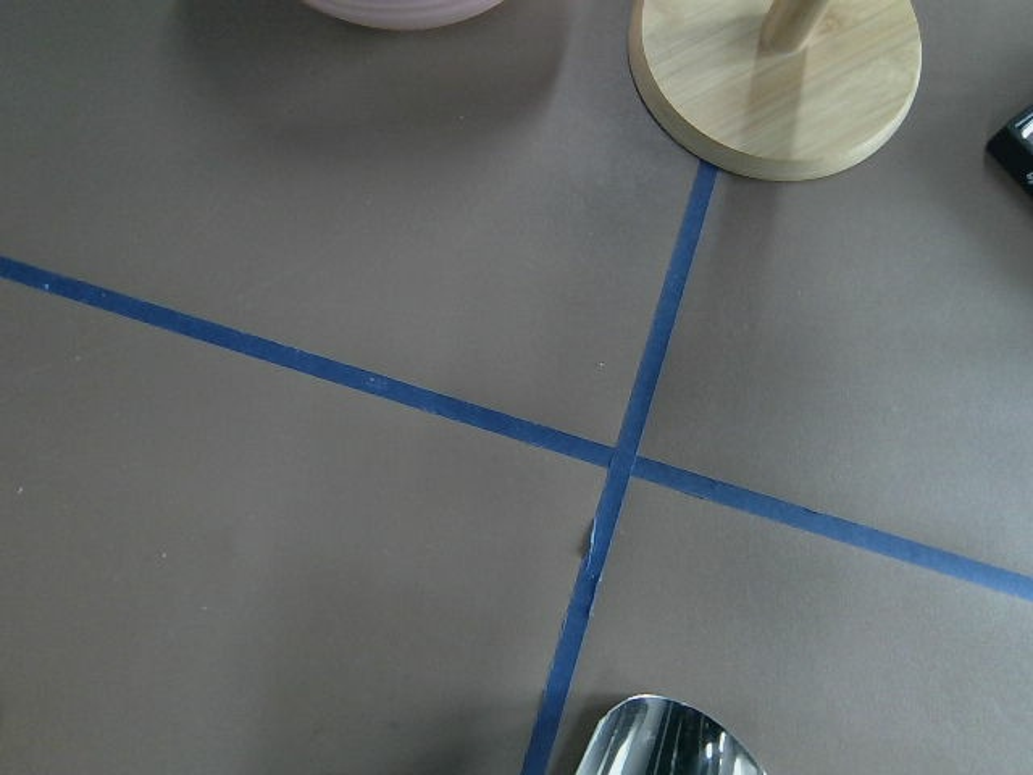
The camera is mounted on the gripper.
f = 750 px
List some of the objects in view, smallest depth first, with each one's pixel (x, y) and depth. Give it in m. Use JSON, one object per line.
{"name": "shiny metal cup", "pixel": [643, 735], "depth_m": 0.311}
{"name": "round wooden stand", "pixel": [761, 89], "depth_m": 0.377}

